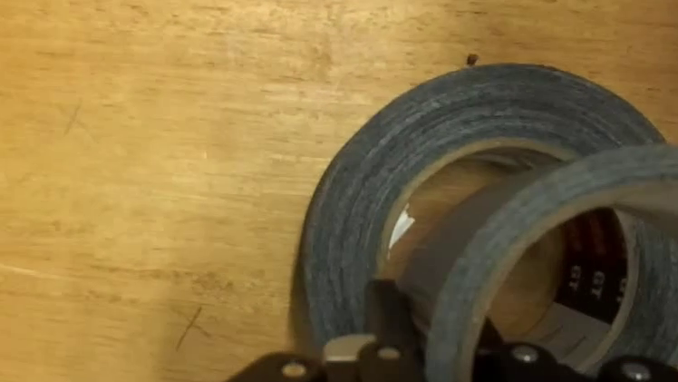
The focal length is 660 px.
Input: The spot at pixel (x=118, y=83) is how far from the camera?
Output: It's about 25.0 centimetres away.
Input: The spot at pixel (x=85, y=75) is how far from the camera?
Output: It's about 24.9 centimetres away.
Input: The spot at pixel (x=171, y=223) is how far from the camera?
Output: It's about 25.1 centimetres away.
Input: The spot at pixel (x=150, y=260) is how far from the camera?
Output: It's about 25.0 centimetres away.
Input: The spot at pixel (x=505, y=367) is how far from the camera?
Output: It's about 12.6 centimetres away.
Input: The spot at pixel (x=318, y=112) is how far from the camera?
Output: It's about 25.6 centimetres away.
